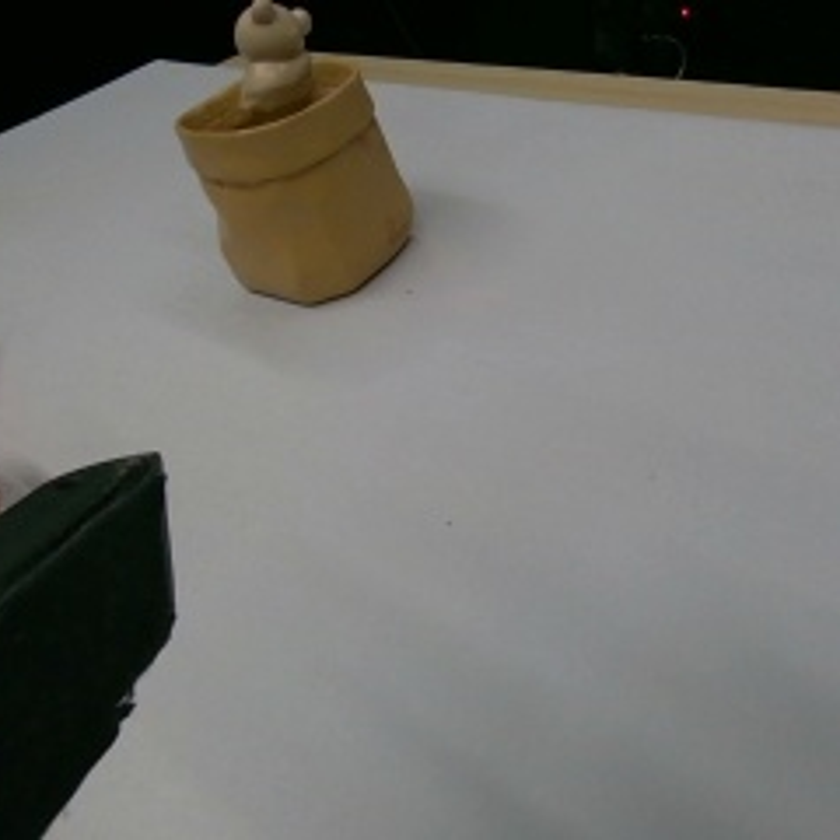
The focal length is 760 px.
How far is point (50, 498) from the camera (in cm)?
8.0
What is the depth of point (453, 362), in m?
0.28
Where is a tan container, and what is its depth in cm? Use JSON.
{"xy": [302, 183], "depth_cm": 28.6}
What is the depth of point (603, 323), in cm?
27.9
